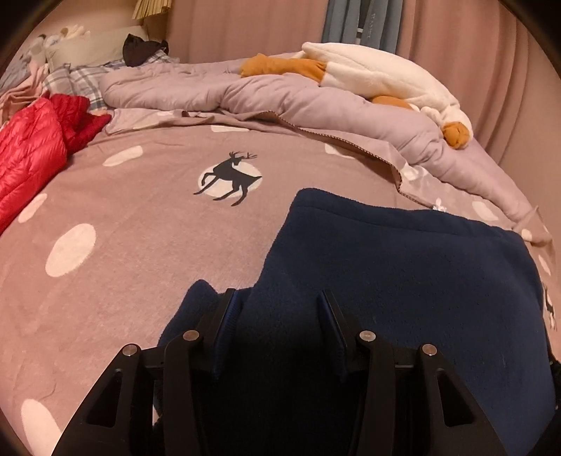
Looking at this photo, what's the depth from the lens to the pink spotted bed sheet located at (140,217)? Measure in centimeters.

The pink spotted bed sheet located at (140,217) sits about 17.0cm away.

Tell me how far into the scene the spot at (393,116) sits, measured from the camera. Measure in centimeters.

28.8cm from the camera.

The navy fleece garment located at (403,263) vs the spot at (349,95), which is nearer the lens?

It's the navy fleece garment located at (403,263).

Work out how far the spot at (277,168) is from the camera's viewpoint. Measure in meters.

0.248m or so.

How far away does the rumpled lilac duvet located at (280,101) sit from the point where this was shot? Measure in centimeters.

31.9cm, roughly.

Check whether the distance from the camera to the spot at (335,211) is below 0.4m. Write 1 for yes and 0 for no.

1

